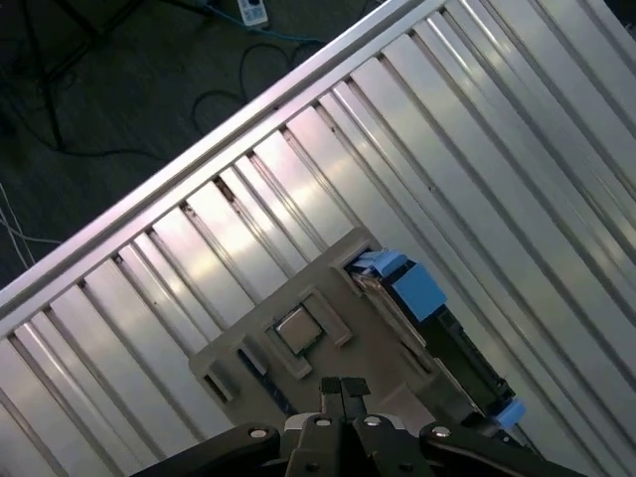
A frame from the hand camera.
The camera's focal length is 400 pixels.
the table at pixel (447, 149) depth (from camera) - 15 inches
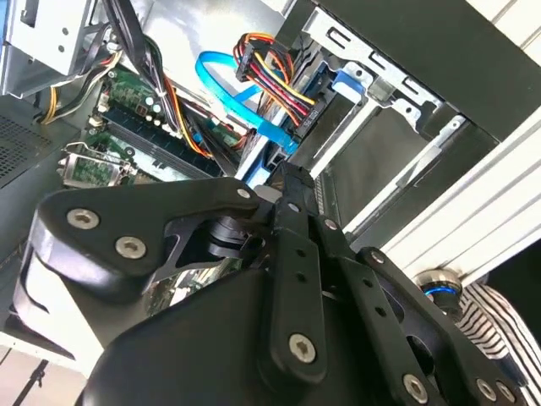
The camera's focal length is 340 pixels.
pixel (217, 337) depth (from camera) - 3 inches
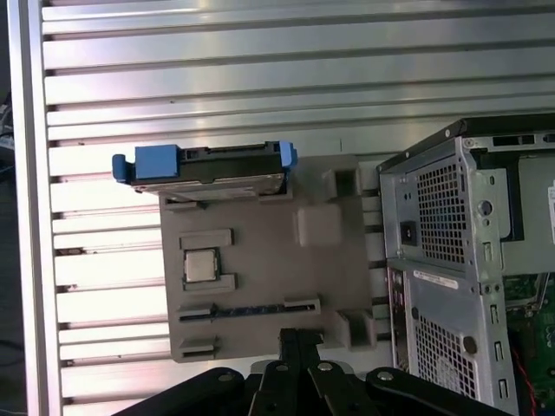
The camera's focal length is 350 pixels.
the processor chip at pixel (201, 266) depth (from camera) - 14 inches
